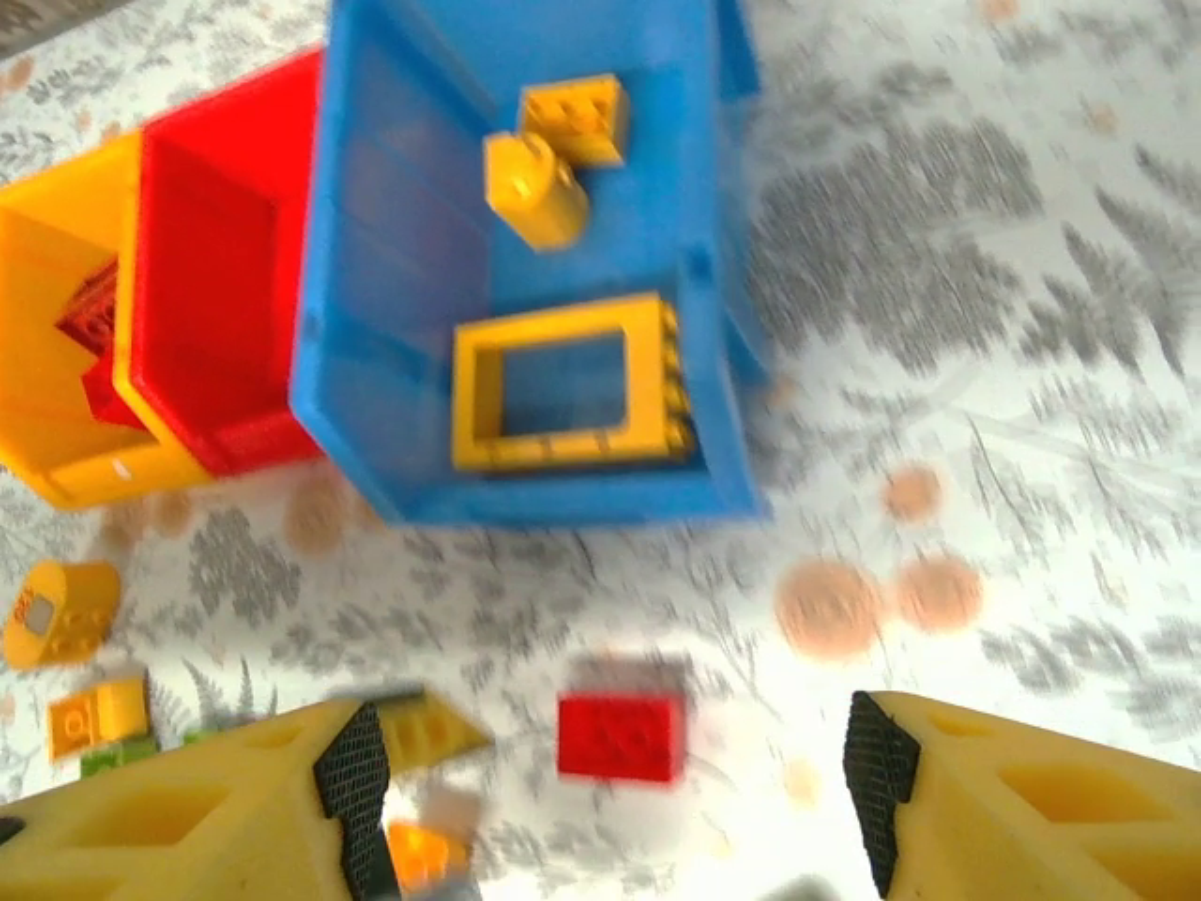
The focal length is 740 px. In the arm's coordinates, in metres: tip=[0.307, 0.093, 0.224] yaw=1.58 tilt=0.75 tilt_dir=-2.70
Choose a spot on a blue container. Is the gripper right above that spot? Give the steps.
Blue container: at (410, 261)
Spot straight below the gripper: (811, 653)
Gap right in the picture ~ -0.142 m
Gap up in the picture ~ 0.162 m
Picture right, in the arm's axes = (cos(yaw), sin(yaw)) = (cos(1.58), sin(1.58)) = (-0.009, 1.000)
Picture up, in the arm's axes = (-sin(yaw), cos(yaw)) = (-1.000, -0.009)
Move = gap right * picture right + gap up * picture up = -0.142 * (-0.009, 1.000) + 0.162 * (-1.000, -0.009) = (-0.161, -0.143) m
Target = tip + move = (0.307, 0.093) + (-0.161, -0.143) = (0.146, -0.050) m
Distance to move = sqrt((-0.161)**2 + (-0.143)**2) = 0.215 m
Lined up (within 0.02 m)? 0.215 >= 0.02, so no
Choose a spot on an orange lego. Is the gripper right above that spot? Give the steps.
Orange lego: at (64, 610)
Spot straight below the gripper: (811, 653)
Gap right in the picture ~ -0.394 m
Gap up in the picture ~ 0.025 m
Picture right, in the arm's axes = (cos(yaw), sin(yaw)) = (cos(1.58), sin(1.58)) = (-0.009, 1.000)
Picture up, in the arm's axes = (-sin(yaw), cos(yaw)) = (-1.000, -0.009)
Move = gap right * picture right + gap up * picture up = -0.394 * (-0.009, 1.000) + 0.025 * (-1.000, -0.009) = (-0.021, -0.394) m
Target = tip + move = (0.307, 0.093) + (-0.021, -0.394) = (0.286, -0.301) m
Distance to move = sqrt((-0.021)**2 + (-0.394)**2) = 0.395 m
Lined up (within 0.02 m)? 0.395 >= 0.02, so no
